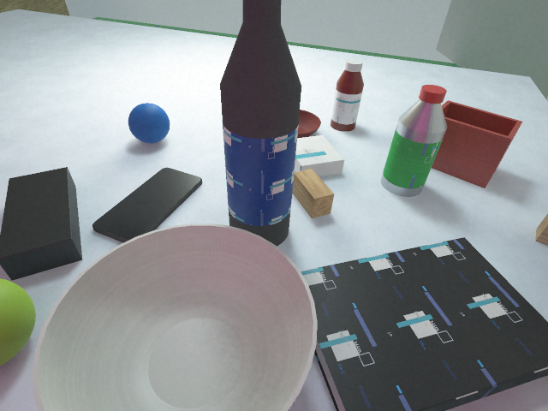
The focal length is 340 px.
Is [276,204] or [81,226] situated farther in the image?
[81,226]

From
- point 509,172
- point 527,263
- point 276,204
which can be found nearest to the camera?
point 276,204

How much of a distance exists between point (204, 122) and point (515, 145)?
589 mm

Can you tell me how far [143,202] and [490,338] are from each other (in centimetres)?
41.7

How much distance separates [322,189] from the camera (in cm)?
44.5

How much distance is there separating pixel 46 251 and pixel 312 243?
0.966ft

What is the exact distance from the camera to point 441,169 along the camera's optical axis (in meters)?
0.549

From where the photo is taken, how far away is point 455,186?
0.521m

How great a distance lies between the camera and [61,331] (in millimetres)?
255

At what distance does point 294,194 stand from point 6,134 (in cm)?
52.1

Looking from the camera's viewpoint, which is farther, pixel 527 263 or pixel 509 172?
pixel 509 172

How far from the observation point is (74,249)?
14.55 inches

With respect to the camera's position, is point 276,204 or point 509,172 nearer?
point 276,204

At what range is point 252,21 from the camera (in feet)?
0.879

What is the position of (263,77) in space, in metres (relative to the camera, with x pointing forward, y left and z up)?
(0.280, 0.009, 0.106)

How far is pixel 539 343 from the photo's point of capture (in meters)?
0.299

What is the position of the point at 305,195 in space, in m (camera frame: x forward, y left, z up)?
(0.453, -0.042, 0.013)

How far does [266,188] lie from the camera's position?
0.346 metres

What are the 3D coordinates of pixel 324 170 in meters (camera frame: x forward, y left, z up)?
(0.521, -0.079, 0.054)

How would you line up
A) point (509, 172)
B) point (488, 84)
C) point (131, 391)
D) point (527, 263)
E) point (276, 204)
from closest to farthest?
point (131, 391)
point (276, 204)
point (527, 263)
point (509, 172)
point (488, 84)

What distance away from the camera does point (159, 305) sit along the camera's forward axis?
32.7 cm

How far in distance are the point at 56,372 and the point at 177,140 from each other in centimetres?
42.9

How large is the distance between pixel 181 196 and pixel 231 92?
0.702 feet
